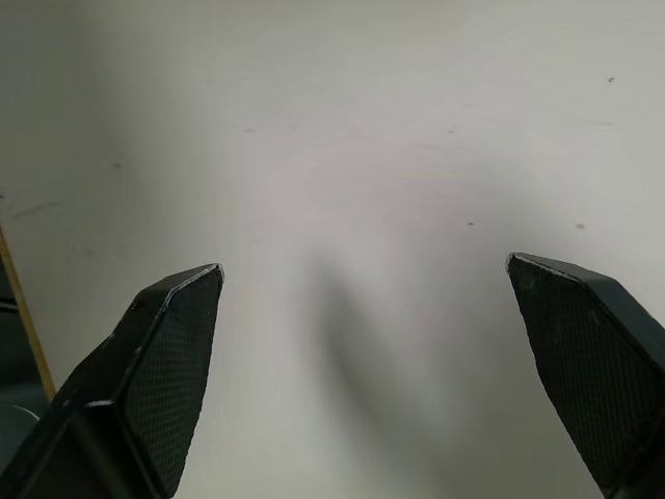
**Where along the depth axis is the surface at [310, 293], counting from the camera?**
about 16.5 cm

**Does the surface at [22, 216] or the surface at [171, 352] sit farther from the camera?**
the surface at [22, 216]

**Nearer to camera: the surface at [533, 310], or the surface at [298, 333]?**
the surface at [533, 310]

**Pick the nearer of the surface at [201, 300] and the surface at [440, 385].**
the surface at [201, 300]

